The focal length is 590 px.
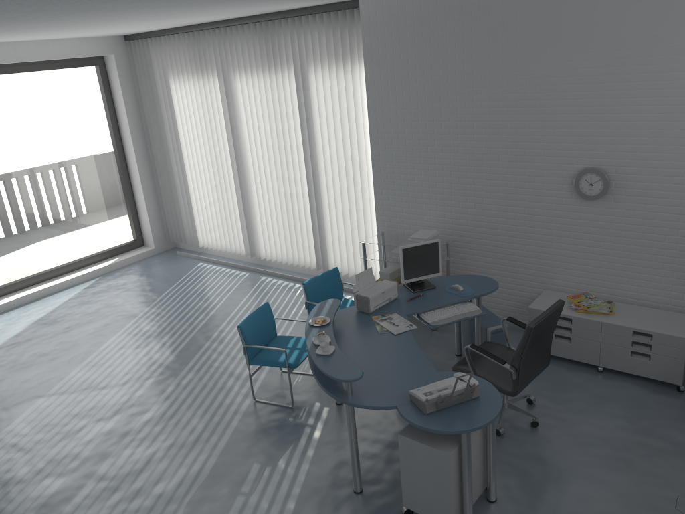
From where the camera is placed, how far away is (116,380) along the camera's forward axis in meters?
5.64

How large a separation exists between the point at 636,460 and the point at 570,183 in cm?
229

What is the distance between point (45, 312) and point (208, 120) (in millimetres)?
3207

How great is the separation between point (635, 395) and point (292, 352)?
9.02 feet

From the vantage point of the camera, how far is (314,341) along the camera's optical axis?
404cm

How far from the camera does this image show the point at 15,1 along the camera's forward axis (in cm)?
343

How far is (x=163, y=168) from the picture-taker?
883cm

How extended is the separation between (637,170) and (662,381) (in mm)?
1685

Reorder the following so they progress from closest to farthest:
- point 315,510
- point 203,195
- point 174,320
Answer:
point 315,510, point 174,320, point 203,195

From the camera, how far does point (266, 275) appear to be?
792 cm

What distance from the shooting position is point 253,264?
8374 mm

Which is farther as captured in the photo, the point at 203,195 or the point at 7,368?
the point at 203,195

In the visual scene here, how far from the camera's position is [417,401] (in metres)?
3.46

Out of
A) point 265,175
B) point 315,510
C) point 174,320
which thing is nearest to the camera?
point 315,510

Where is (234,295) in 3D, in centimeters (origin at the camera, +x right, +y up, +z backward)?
(-134, -48, -737)

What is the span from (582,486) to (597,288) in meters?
2.02

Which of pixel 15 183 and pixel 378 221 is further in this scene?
pixel 15 183

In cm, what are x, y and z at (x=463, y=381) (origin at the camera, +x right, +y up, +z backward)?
(74, -75, -360)

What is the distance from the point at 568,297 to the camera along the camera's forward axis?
5174 millimetres

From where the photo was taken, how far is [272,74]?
6.92m

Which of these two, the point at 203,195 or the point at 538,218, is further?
the point at 203,195

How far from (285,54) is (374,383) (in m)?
4.28

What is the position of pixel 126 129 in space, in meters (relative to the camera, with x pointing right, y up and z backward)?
(-3.16, 1.86, -8.67)
